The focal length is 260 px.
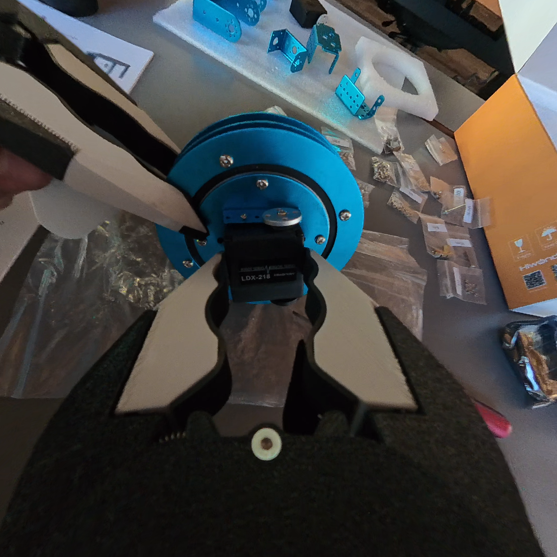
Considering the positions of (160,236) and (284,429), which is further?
(284,429)

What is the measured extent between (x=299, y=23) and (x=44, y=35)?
0.40 m

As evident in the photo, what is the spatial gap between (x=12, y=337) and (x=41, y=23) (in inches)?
6.76

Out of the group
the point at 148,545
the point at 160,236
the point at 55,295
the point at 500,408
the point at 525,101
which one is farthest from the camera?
the point at 525,101

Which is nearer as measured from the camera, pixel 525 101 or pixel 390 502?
pixel 390 502

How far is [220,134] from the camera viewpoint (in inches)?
4.57

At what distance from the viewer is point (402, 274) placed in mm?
268

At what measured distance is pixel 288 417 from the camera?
18.5 centimetres

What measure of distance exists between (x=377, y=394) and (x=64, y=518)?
65 millimetres

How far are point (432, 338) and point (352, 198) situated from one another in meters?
0.18

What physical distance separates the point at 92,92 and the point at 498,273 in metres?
0.40

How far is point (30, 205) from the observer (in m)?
0.18

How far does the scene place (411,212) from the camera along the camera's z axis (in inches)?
12.14

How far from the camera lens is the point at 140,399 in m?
0.06

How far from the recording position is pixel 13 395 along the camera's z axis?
145 mm

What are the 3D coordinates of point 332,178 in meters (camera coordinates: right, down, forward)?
(0.027, -0.051, 0.131)

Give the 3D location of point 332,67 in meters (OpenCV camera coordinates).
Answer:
(0.072, -0.285, 0.351)

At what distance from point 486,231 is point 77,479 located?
41.8 cm

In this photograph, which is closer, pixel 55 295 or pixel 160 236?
pixel 160 236

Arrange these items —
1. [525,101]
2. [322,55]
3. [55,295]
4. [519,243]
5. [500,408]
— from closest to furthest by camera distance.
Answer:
[55,295] < [500,408] < [519,243] < [525,101] < [322,55]

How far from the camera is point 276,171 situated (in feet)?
0.42

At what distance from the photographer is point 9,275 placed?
0.17m

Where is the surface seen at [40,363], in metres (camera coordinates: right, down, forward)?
(-0.147, 0.052, 0.154)
